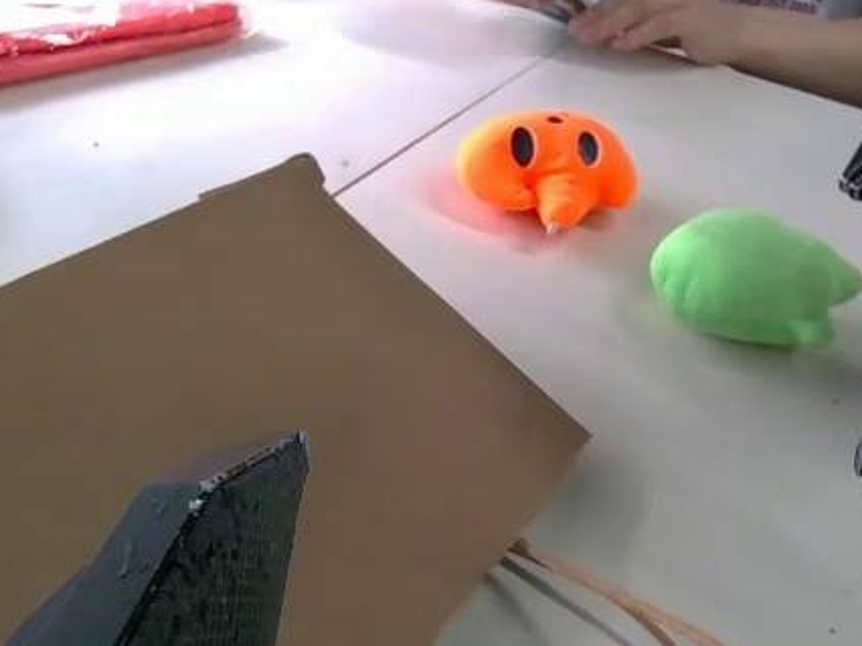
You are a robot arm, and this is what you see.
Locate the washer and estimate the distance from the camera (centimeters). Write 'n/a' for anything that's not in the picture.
n/a
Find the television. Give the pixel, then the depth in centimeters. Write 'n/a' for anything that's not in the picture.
n/a
